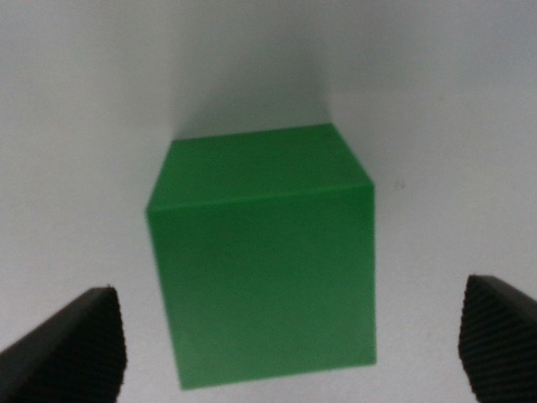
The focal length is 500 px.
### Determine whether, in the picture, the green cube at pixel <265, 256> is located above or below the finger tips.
In the picture, the green cube at pixel <265, 256> is above the finger tips.

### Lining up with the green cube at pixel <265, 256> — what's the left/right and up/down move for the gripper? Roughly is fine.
You'd go 0 in left and 1 in up.

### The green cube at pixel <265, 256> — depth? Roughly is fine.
About 4 in.

